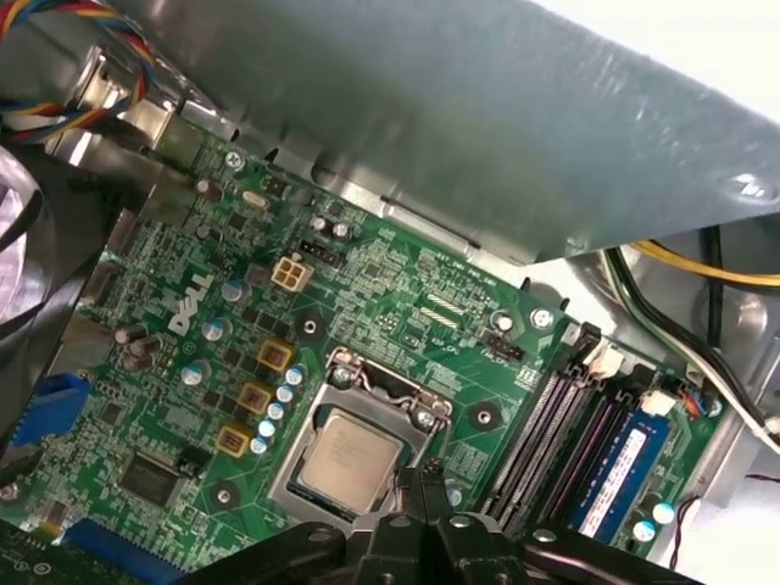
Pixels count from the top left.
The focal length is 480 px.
The cpu: how wide?
Answer:
around 3.1 centimetres
Give the depth of the motherboard relative to the camera.
Answer:
around 18.7 centimetres
